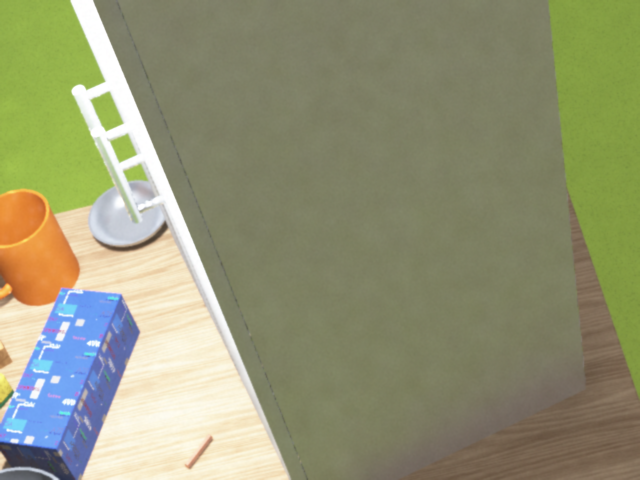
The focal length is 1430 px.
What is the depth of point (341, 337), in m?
1.22
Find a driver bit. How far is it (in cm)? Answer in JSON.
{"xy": [198, 451], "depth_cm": 147.4}
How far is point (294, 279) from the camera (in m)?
1.15
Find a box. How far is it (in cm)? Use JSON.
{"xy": [69, 383], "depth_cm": 147.9}
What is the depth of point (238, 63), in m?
0.97
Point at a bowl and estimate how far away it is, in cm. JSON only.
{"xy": [116, 219], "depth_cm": 171.3}
